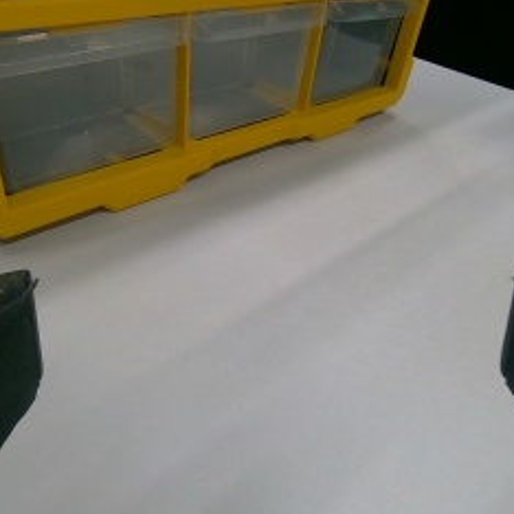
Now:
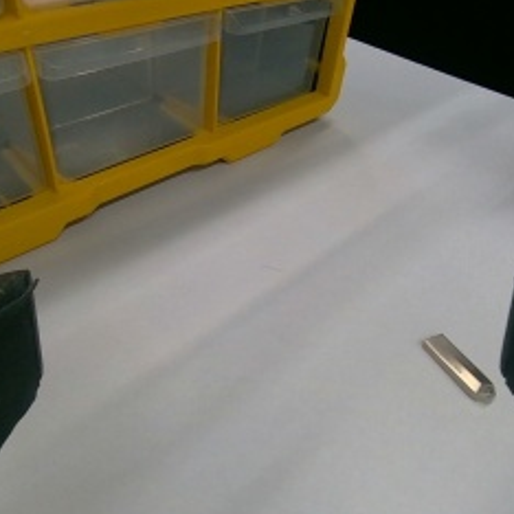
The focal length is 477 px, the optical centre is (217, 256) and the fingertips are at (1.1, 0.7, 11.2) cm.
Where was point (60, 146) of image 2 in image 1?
[190, 106]
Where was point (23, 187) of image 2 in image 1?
[152, 143]
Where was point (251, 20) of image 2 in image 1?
[349, 11]
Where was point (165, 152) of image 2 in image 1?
[268, 124]
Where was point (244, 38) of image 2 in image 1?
[338, 29]
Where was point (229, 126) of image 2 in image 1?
[315, 108]
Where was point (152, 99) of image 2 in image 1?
[244, 84]
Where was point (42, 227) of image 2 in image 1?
[171, 176]
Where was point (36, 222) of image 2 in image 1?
[166, 171]
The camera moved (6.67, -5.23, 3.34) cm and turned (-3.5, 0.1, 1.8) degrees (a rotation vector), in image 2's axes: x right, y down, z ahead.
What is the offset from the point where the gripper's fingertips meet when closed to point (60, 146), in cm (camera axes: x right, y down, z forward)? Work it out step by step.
Same point in image 1: (190, 106)
Lens distortion: small
Corrected for the turn = (190, 106) rotated by (3.5, -0.1, -1.8) degrees = (183, 74)
Disparity in x = 183 - 60 = 123 px
Pixels from centre = 183 - 217 = -34 px
Depth = (focal length · move right - pixels from centre · move ahead) / disparity = (477 · 6.67 - (-34) · 3.34) / 123 = (3181.59 - (-113.56)) / 123 = 3295.15 / 123 = 26.8 cm
Right of the camera = (x - centre x) · depth / focal length = (60 - 217) · 26.8 / 477 = -8.8 cm
Down from the camera = (y - centre y) · depth / focal length = (146 - 256) · 26.8 / 477 = -6.2 cm
From the fingertips = (right, down, depth) - fingertips = (-8.8, -6.2, 26.8) - (1.1, 0.7, 11.2) = (-9.9, -6.9, 15.6) cm
If I closed now, would that point be between the fingertips? no
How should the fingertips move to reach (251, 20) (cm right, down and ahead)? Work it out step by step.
Same point in image 1: (349, 11)
Lens distortion: small
Corrected for the turn = (349, 11) rotated by (3.5, -0.1, -1.8) degrees = (344, -31)
Disparity in x = 344 - 251 = 93 px
Pixels from centre = 344 - 217 = 127 px
Depth = (focal length · move right - pixels from centre · move ahead) / disparity = (477 · 6.67 - 127 · 3.34) / 93 = (3181.59 - 424.18) / 93 = 2757.41 / 93 = 29.6 cm
Right of the camera = (x - centre x) · depth / focal length = (251 - 217) · 29.6 / 477 = 2.1 cm
Down from the camera = (y - centre y) · depth / focal length = (20 - 256) · 29.6 / 477 = -14.6 cm
From the fingertips = (right, down, depth) - fingertips = (2.1, -14.6, 29.6) - (1.1, 0.7, 11.2) = (1.0, -15.3, 18.4) cm
If I closed now, would that point be between the fingertips? no
